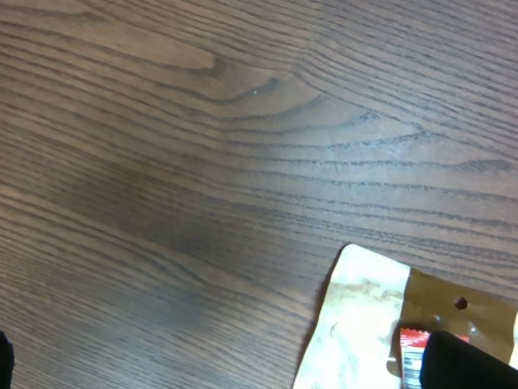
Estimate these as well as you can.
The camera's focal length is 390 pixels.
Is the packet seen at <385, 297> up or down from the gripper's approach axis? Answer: down
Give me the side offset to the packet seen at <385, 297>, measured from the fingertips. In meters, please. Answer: right by 0.109
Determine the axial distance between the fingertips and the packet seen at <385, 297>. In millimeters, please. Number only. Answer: 123
